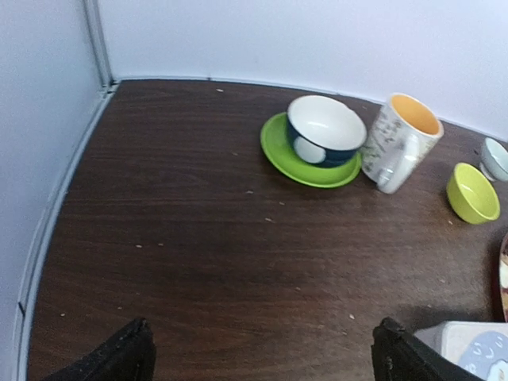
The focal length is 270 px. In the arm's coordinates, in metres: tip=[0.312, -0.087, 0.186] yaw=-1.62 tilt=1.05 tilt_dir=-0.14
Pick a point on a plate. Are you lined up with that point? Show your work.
Plate: pixel (278, 150)
Spot straight below the gripper: (237, 352)
Gap right in the picture ≈ 0.044 m
Gap up in the picture ≈ 0.260 m
Picture right, in the arm's axes = (cos(yaw), sin(yaw)) = (cos(-1.62), sin(-1.62)) = (-0.049, -0.999)
Picture up, in the arm's axes = (-sin(yaw), cos(yaw)) = (0.999, -0.049)
Move = gap right · picture right + gap up · picture up = 0.044 · (-0.049, -0.999) + 0.260 · (0.999, -0.049) = (0.258, -0.057) m
Goal = tip + move = (0.312, -0.087) + (0.258, -0.057) = (0.570, -0.144) m
Distance to move = √(0.258² + (-0.057)²) = 0.264 m
Lined up (within 0.02 m)? 0.264 ≥ 0.02, so no
